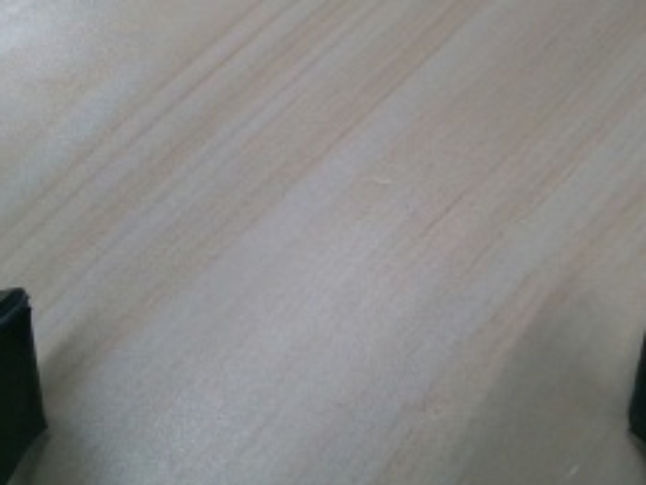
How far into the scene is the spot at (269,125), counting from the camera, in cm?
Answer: 13.1 cm
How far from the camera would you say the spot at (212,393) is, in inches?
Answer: 4.1 in
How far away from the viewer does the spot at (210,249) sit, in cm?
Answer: 11.7 cm
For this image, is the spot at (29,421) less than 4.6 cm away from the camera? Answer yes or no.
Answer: No
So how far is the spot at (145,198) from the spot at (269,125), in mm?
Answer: 31 mm
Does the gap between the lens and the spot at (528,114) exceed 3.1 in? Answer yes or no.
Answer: Yes
